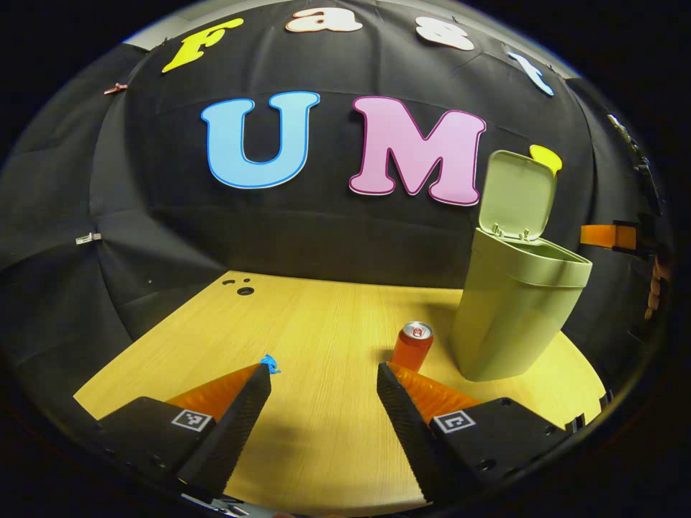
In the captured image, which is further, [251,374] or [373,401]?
[373,401]

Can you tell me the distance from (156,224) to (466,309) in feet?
3.128

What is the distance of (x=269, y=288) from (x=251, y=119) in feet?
1.877

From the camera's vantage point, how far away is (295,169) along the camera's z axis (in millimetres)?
548

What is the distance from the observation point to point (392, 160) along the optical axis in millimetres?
527

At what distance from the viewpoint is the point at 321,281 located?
2.430ft

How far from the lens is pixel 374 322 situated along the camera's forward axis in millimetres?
540

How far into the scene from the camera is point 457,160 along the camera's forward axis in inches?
19.87

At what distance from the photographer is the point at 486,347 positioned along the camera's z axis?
30.3cm

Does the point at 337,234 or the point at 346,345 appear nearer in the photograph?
the point at 346,345

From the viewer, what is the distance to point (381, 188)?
0.564 metres

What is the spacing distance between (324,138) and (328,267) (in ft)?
1.390

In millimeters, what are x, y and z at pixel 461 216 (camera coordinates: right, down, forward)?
(327, -134, 582)

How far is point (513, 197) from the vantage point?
0.373 meters

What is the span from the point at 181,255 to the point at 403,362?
769mm

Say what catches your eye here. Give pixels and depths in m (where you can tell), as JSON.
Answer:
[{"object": "paper", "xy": [271, 364]}, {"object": "desk", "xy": [322, 324], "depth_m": 0.523}, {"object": "can", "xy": [411, 346], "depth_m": 0.344}]

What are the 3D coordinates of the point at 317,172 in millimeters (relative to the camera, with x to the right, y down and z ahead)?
(-67, -257, 557)

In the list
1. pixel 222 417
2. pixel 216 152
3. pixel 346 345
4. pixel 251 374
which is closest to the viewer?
pixel 222 417
